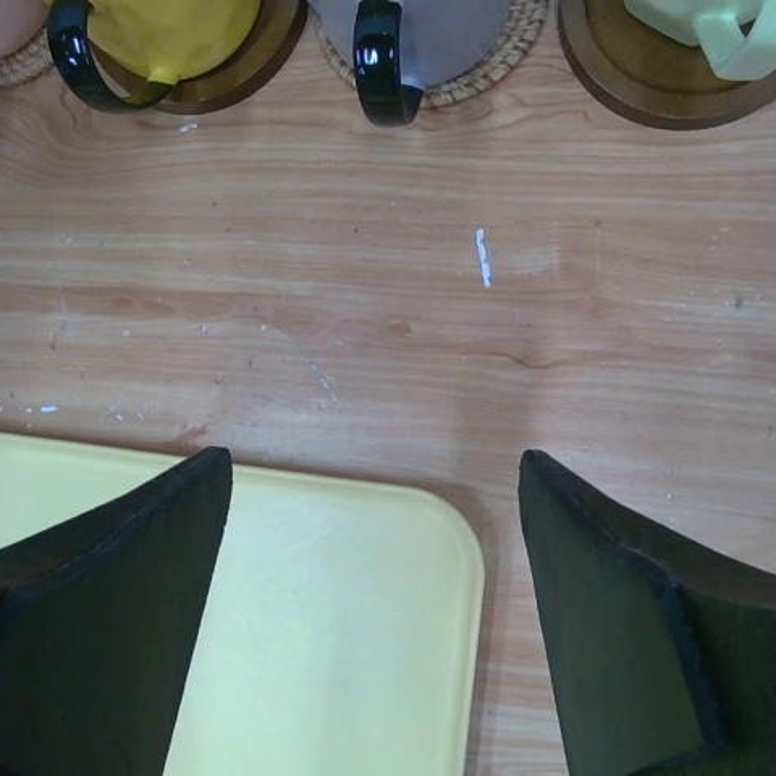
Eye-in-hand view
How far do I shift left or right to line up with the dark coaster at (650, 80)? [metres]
0.111 m to the right
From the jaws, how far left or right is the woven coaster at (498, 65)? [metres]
0.050 m to the right
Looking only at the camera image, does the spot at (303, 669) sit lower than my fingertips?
yes
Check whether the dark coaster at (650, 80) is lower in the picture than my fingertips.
no
